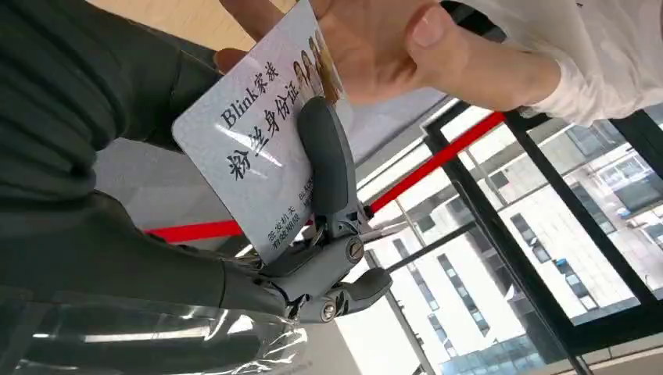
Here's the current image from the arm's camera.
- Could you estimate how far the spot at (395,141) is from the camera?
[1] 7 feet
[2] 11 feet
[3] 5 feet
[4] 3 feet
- [2] 11 feet
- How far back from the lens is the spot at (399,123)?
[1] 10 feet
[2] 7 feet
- [1] 10 feet
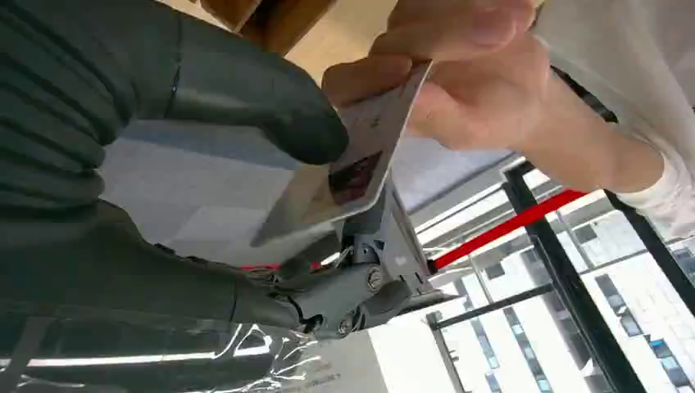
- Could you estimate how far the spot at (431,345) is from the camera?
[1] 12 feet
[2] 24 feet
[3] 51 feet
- [1] 12 feet
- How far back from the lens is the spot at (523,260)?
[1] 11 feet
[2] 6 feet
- [1] 11 feet
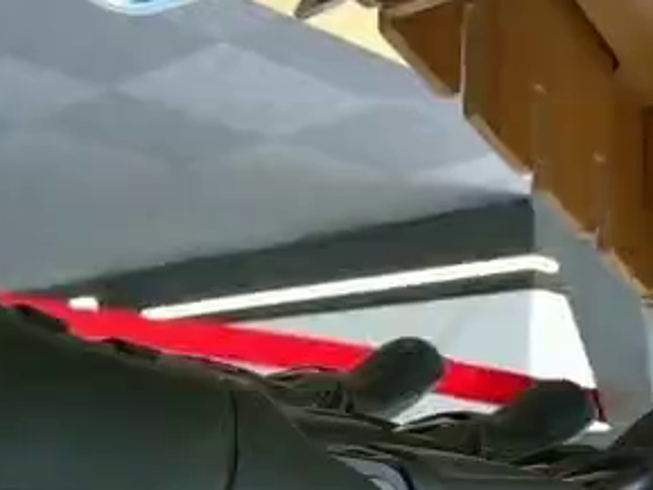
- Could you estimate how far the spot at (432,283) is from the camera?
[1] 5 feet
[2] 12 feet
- [2] 12 feet
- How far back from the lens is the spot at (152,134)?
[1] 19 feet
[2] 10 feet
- [2] 10 feet
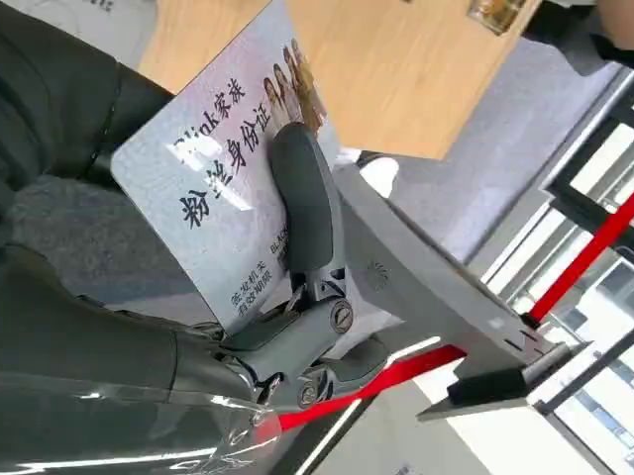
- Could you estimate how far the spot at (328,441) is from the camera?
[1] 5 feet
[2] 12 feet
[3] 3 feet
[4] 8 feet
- [2] 12 feet
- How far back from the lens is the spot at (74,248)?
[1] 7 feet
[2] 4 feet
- [2] 4 feet
